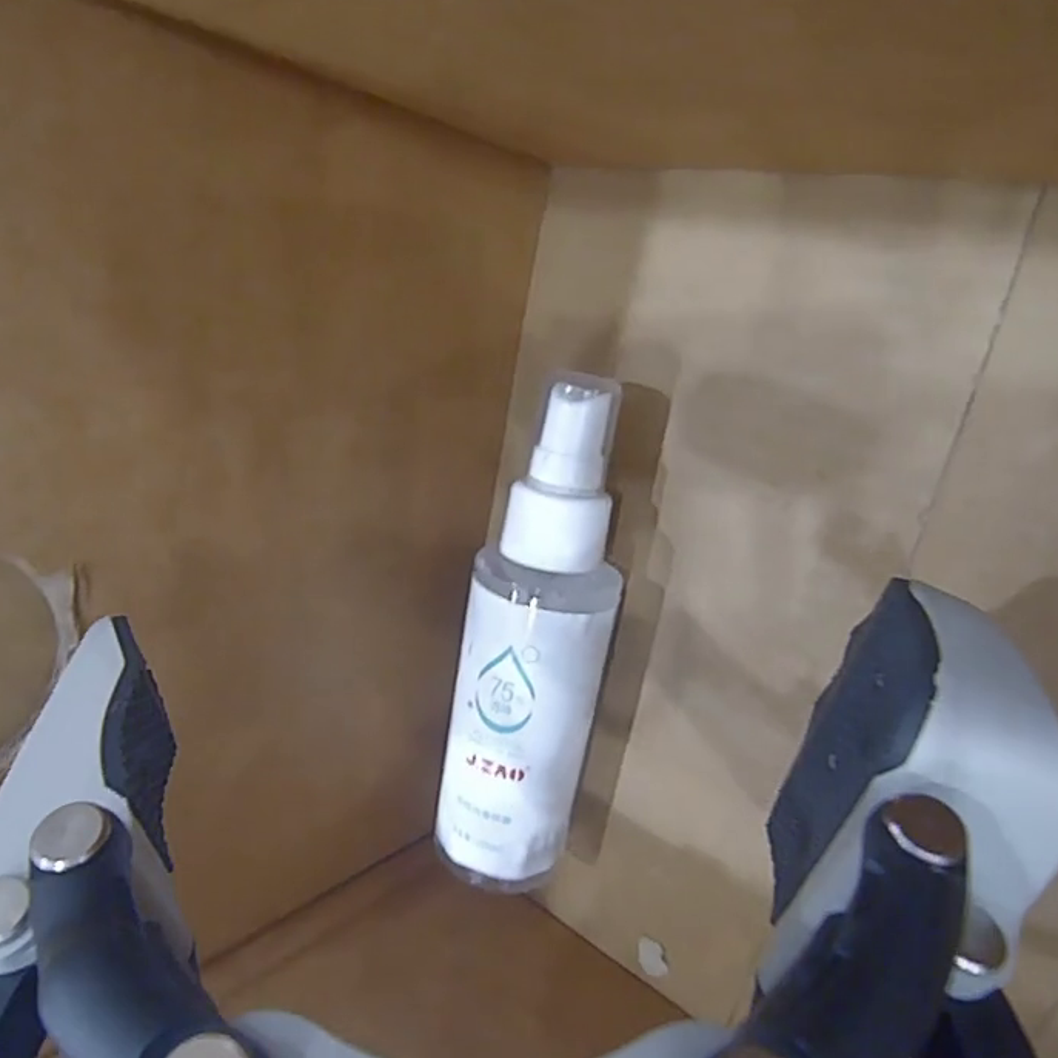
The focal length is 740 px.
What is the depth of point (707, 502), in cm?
18.1
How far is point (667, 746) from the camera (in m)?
0.20
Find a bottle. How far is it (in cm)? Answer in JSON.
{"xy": [544, 606], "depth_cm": 17.7}
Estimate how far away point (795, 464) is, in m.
0.17
